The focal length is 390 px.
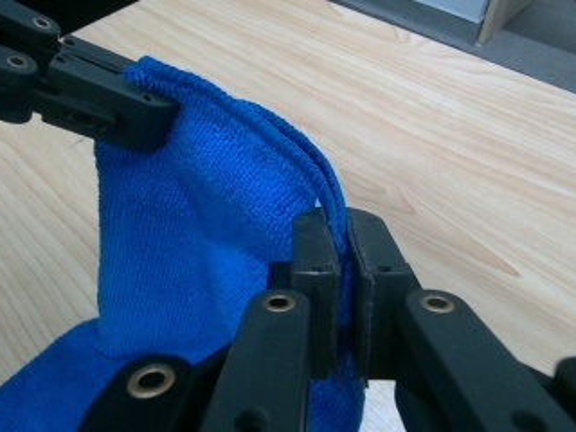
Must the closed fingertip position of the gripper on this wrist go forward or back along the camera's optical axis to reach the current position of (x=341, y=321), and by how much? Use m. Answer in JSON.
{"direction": "back", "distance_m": 0.027}

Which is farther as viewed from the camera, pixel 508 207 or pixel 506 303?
pixel 508 207

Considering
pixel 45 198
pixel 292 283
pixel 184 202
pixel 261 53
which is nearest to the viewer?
pixel 292 283

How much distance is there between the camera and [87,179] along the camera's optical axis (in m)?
0.301

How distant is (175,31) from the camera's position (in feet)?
1.377

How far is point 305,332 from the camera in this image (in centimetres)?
6.2

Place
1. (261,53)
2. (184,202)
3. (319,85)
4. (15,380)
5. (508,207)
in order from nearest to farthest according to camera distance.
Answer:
(184,202), (15,380), (508,207), (319,85), (261,53)

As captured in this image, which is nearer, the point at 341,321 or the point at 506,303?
the point at 341,321

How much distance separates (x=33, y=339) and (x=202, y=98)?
18.9 centimetres

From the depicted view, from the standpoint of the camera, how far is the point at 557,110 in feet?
1.002

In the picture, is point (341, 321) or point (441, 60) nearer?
point (341, 321)

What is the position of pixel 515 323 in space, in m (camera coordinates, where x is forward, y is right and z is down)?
(0.211, 0.126, 0.059)

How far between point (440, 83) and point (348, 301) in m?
0.307

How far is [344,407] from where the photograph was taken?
3.44 inches

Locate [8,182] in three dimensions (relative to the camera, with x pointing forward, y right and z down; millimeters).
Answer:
(307, -216, -26)

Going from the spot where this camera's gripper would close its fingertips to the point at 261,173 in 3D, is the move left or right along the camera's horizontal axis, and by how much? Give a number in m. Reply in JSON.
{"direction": "left", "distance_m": 0.020}

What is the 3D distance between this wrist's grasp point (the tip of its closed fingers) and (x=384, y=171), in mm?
183

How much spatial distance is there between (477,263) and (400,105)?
0.152 metres

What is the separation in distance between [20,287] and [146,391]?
24.9cm

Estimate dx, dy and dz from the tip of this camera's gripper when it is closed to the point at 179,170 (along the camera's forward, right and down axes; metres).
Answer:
(0.033, -0.052, -0.023)

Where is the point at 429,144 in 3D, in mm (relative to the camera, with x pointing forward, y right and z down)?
(294, 108, -54)

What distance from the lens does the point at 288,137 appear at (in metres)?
0.112

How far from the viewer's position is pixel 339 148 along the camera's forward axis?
0.299 meters

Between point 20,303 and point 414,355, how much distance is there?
26.1cm

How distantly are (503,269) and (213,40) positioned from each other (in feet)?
1.124

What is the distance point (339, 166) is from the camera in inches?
11.35

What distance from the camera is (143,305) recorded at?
0.542 ft
